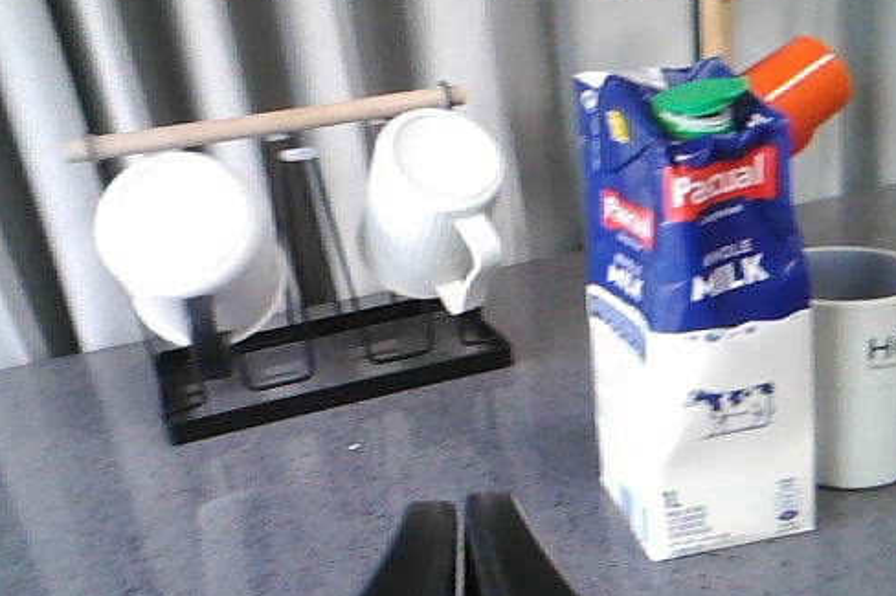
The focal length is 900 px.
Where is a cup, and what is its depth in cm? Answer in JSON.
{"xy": [854, 364], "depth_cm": 39.2}
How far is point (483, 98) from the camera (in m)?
0.728
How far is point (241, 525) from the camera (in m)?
0.450
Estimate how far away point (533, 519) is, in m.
0.426
